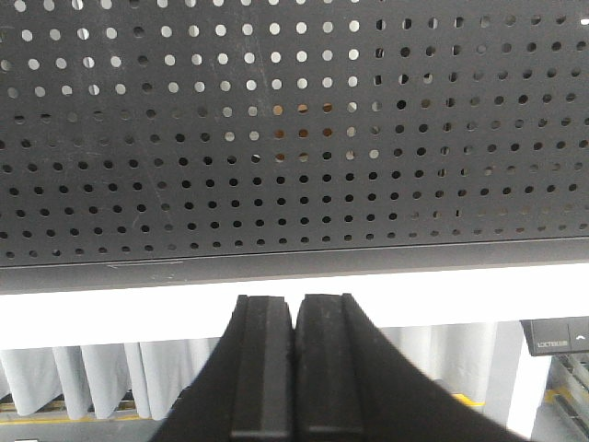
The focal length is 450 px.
Operator: What's the depth of pixel (524, 272) in this frame?
A. 3679 mm
B. 771 mm
C. 1684 mm
D. 353 mm
Robot: D
Operator: depth from camera for pixel (80, 260)
A. 194 mm
B. 114 mm
C. 330 mm
Robot: C
Operator: What depth does the camera see pixel (486, 19) at?
A. 609 mm
B. 282 mm
Robot: B
Operator: Tell me how far it is between pixel (386, 168) and pixel (80, 260).
A. 700 mm
B. 399 mm
C. 227 mm
Robot: C
Operator: How far is pixel (117, 222) from me, looking through this camera?
A. 942 mm
B. 657 mm
C. 458 mm
D. 319 mm
Robot: D
